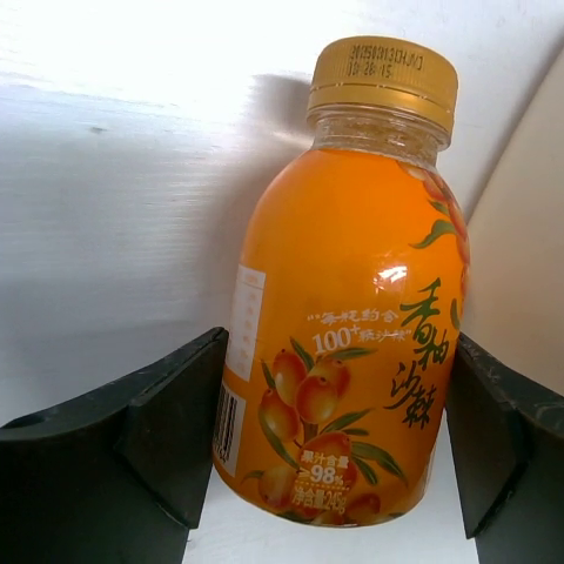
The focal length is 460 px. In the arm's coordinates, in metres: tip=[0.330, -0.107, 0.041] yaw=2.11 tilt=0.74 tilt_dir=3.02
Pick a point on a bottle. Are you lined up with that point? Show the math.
Bottle: at (351, 284)
Going straight down, the gripper lands at: (335, 338)
Gap right in the image ≈ -0.015 m, ignoring height (the point only appears right of the landing spot because of the viewpoint)
Gap up in the image ≈ 0.033 m
Image right, in the arm's axes = (cos(yaw), sin(yaw)) = (cos(2.11), sin(2.11)) = (-0.513, 0.858)
Image up, in the arm's axes = (-sin(yaw), cos(yaw)) = (-0.858, -0.513)
Move = gap right · image right + gap up · image up = -0.015 · (-0.513, 0.858) + 0.033 · (-0.858, -0.513) = (-0.021, -0.030) m
Target = tip + move = (0.330, -0.107) + (-0.021, -0.030) = (0.309, -0.137) m
Distance to move = √((-0.021)² + (-0.030)²) = 0.037 m
Lined up (within 0.02 m)? 0.037 ≥ 0.02, so no
